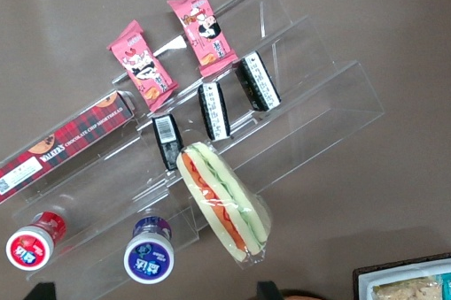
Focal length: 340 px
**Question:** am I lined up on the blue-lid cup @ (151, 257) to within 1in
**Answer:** No.

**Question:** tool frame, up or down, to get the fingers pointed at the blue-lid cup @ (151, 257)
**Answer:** Down.

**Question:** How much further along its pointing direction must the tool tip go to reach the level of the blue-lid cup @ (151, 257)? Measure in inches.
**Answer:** 8.1in.

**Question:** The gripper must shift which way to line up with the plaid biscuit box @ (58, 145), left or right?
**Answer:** Left.

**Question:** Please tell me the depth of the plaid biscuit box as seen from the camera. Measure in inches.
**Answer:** 18.2in.

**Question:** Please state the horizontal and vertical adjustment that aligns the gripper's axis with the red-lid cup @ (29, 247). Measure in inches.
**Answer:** Left: 7.1in, down: 3.2in.

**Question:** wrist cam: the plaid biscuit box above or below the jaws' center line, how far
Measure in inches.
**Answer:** Up: 1.7in.

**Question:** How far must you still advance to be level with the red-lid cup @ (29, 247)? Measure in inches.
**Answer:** 10.3in.

